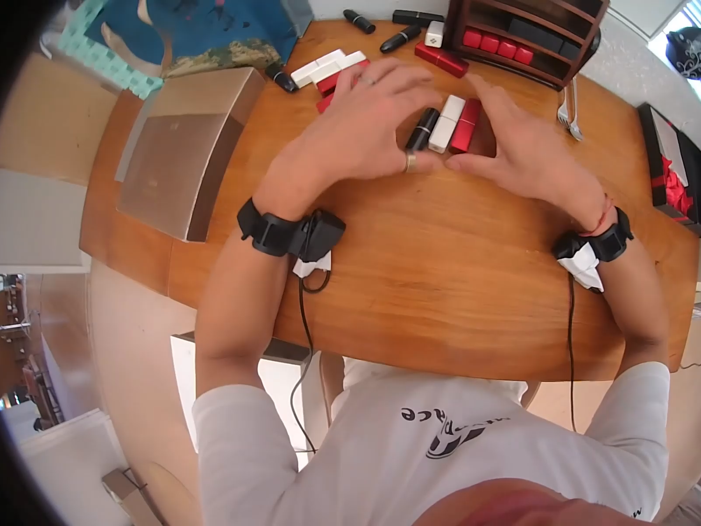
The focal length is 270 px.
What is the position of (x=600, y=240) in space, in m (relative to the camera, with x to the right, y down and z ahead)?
(0.249, -0.023, 0.182)

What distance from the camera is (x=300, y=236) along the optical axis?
9.99 inches

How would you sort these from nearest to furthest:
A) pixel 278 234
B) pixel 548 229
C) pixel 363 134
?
pixel 363 134
pixel 278 234
pixel 548 229

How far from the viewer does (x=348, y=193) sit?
0.307 m

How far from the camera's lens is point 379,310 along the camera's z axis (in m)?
0.292

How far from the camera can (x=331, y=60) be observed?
0.939ft

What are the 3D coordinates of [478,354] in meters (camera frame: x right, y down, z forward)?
(0.146, 0.107, 0.273)

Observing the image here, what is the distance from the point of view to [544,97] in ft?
0.825

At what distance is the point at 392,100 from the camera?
8.20 inches

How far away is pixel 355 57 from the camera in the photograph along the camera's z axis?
0.281 m

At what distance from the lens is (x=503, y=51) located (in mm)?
209

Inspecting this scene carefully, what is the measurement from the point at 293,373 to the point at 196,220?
0.365m

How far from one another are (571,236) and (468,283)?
12.7 cm

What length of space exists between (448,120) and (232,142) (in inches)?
11.08

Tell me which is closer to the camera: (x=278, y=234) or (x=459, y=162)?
(x=278, y=234)

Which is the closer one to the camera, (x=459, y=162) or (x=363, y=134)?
(x=363, y=134)

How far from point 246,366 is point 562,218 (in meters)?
0.409

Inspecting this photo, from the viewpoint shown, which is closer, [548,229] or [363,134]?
[363,134]

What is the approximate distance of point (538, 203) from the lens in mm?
258

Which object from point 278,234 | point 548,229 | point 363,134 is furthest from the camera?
point 548,229

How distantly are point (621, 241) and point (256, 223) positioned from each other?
0.357 m

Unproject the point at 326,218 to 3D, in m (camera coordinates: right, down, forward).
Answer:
(-0.023, -0.041, 0.253)

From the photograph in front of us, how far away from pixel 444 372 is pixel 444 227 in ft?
0.561
